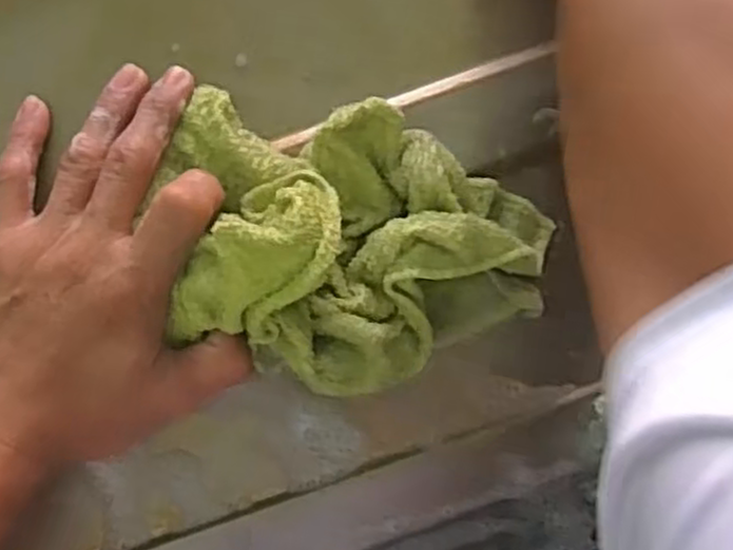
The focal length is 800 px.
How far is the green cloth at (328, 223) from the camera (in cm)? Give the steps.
Edges: (148, 199), (526, 199)
True span ≈ 15.6 cm
Span in pixels = 526 - 148 = 378 px
Distance from the camera = focal length * true span / span in pixels = 800 * 15.6 / 378 = 33.0 cm
